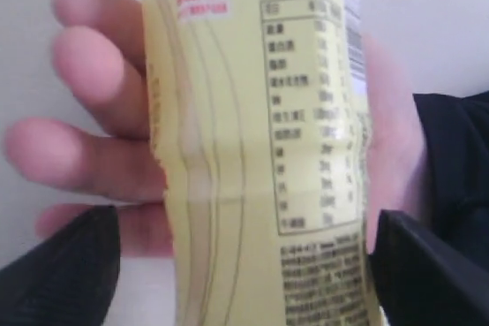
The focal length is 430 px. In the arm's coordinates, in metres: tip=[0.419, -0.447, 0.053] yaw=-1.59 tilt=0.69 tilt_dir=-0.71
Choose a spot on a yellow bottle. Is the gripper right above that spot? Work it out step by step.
Yellow bottle: pixel (259, 154)
Where the gripper would land: (254, 240)
Error right in the picture ≈ -0.014 m
Error up in the picture ≈ 0.021 m
Picture right, in the arm's axes = (cos(yaw), sin(yaw)) = (cos(-1.59), sin(-1.59)) = (-0.019, -1.000)
Picture up, in the arm's axes = (-sin(yaw), cos(yaw)) = (1.000, -0.019)
Move = error right · picture right + error up · picture up = -0.014 · (-0.019, -1.000) + 0.021 · (1.000, -0.019) = (0.021, 0.014) m
New position = tip + move = (0.419, -0.447) + (0.021, 0.014) = (0.440, -0.433) m
Length of the move = √(0.021² + 0.014²) = 0.025 m
Lined up (within 0.02 m)? 0.025 ≥ 0.02, so no
